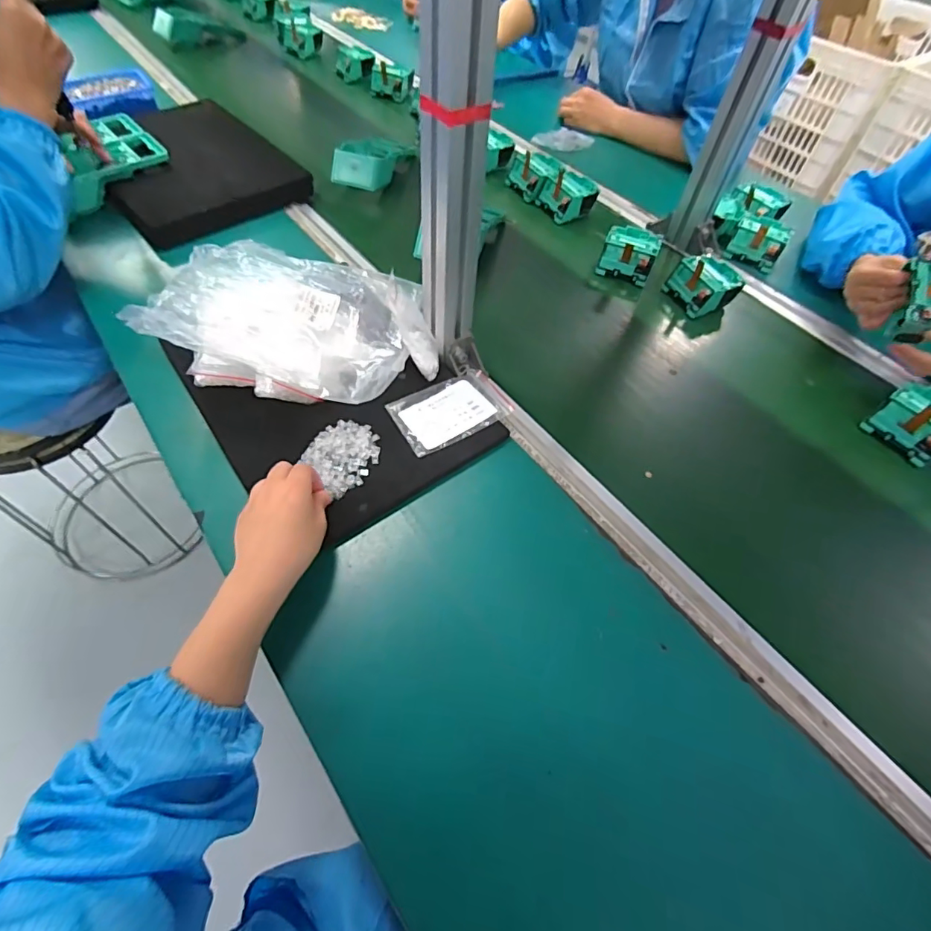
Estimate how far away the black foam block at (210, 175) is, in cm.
77.6
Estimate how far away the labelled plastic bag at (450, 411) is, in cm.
53.2
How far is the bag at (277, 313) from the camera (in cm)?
53.9
